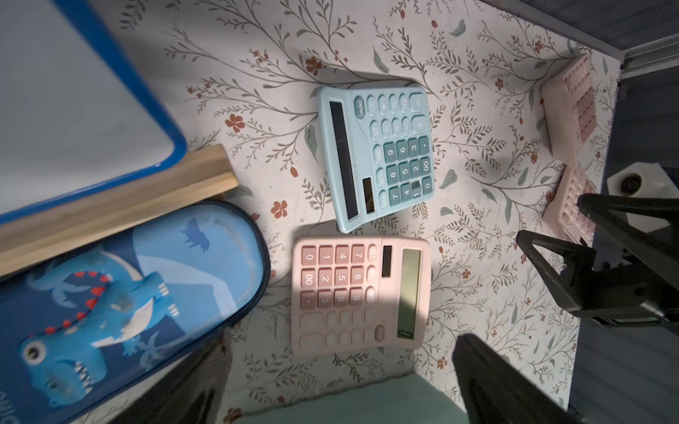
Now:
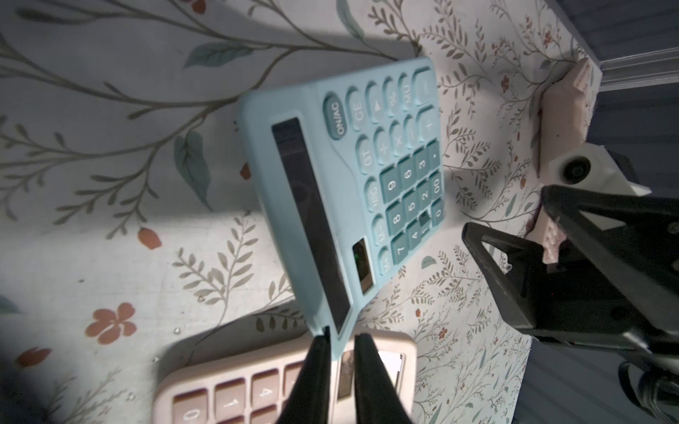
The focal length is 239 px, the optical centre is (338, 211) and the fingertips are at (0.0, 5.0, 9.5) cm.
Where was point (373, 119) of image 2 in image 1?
[381, 113]
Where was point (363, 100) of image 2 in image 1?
[375, 102]
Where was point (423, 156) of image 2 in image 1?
[415, 143]
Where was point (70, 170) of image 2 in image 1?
[271, 141]
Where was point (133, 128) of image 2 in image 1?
[291, 124]
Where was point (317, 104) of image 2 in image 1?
[351, 99]
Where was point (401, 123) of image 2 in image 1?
[400, 119]
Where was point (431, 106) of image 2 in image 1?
[422, 114]
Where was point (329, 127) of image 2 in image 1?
[356, 111]
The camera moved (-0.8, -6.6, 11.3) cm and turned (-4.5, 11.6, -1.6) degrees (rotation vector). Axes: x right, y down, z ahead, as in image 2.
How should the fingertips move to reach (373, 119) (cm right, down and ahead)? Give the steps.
Match in image 1: (381, 113)
Lens distortion: small, but non-square pixels can throw off triangulation
Estimated depth ≈ 11.5 cm
Right of the camera ≈ 1.7 cm
Down from the camera ≈ -4.1 cm
Offset = (right, down, depth) − fingertips = (1.7, -4.1, 11.5) − (0.0, 5.0, 9.5) = (1.7, -9.1, 2.0) cm
Between the fingers? no
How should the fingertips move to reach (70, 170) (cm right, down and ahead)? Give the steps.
Match in image 1: (271, 141)
Lens distortion: small
Corrected for the turn = (271, 141) rotated by (4.5, -11.6, 1.6) degrees = (215, 110)
Parallax in x = 215 − 70 = 145 px
Pixels from centre = 215 − 338 = -123 px
Depth = (focal length × move right − pixels from centre × move ahead) ÷ parallax = (239 × (-0.8) − (-123) × 11.3) ÷ 145 = (-191.2 − (-1389.9)) ÷ 145 = 1198.7 ÷ 145 = 8.3 cm
Right of the camera ≈ -9.4 cm
Down from the camera ≈ -1.3 cm
Offset = (right, down, depth) − fingertips = (-9.4, -1.3, 8.3) − (0.0, 5.0, 9.5) = (-9.4, -6.3, -1.2) cm
Between the fingers? no
